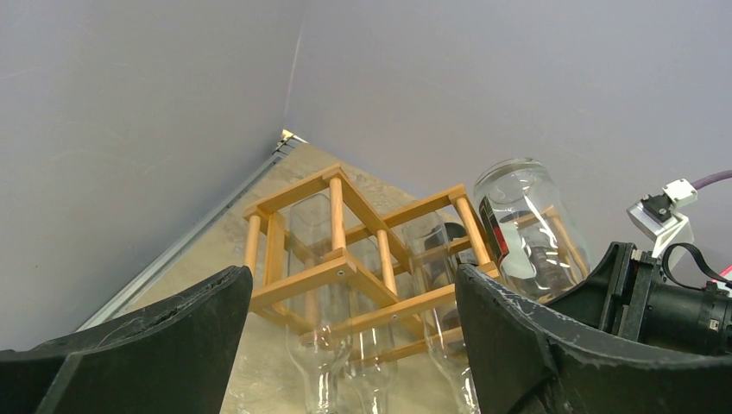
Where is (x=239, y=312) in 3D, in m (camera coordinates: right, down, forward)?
(-0.048, 0.037, 0.134)

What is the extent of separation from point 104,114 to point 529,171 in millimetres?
457

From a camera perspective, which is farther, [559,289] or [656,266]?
[559,289]

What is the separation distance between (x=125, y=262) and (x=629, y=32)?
0.755 m

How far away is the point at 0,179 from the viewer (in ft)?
0.977

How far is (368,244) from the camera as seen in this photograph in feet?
1.569

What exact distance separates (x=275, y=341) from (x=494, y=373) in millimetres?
437

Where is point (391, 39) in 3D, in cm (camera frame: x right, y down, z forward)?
(3.4, -29.0, 62.5)

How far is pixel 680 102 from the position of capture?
0.533 m

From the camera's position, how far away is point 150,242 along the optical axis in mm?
524

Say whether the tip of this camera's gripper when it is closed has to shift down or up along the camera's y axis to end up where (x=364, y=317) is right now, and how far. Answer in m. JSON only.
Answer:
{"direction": "down", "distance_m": 0.087}

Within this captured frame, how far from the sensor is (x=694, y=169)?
1.891ft

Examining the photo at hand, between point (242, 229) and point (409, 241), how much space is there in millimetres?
282

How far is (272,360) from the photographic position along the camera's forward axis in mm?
471

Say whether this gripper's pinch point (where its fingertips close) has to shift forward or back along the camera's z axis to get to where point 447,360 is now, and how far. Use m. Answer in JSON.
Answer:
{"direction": "forward", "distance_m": 0.233}

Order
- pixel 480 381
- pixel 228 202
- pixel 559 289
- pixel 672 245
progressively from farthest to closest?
pixel 228 202, pixel 559 289, pixel 672 245, pixel 480 381

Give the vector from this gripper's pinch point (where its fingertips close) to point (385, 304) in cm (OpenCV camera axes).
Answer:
(2.2, 7.1, 23.2)

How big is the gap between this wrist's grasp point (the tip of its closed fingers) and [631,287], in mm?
282

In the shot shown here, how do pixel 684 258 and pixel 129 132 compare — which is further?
pixel 684 258

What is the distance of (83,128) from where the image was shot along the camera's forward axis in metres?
0.348

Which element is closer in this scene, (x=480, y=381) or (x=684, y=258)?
(x=480, y=381)

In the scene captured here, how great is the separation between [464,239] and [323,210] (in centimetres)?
20.1

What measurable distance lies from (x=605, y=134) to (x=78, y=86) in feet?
2.265

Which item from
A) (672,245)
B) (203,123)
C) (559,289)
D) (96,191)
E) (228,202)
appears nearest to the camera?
(672,245)

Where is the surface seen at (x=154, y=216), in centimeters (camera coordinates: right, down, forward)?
(-30.0, 0.9, 50.8)

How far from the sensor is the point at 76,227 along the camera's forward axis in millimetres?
391

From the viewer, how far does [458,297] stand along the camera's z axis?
144mm
